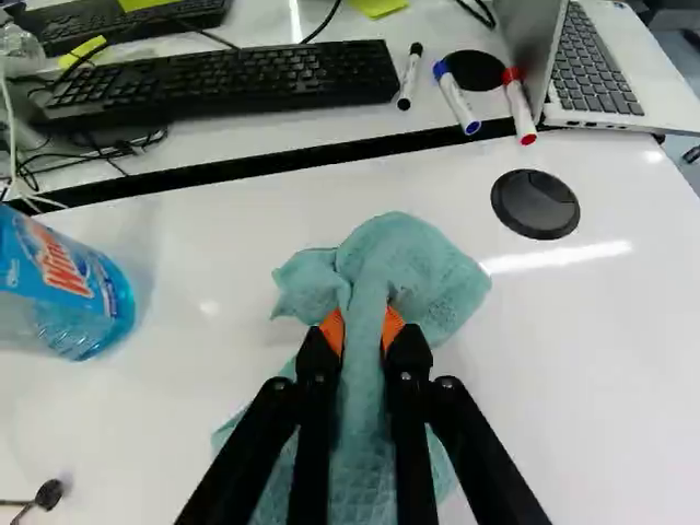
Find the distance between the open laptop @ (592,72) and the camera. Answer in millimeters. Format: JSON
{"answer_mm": 326}
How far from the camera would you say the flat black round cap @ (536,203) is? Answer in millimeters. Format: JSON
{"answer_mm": 271}
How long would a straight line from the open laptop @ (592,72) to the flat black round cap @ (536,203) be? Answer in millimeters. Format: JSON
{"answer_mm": 227}
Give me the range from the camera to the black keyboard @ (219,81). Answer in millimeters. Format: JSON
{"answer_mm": 314}
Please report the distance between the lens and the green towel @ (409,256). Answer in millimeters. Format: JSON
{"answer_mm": 178}
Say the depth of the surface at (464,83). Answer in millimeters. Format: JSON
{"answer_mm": 338}
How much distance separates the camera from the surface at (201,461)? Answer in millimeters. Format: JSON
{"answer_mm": 193}
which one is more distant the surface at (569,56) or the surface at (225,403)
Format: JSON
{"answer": "surface at (569,56)"}
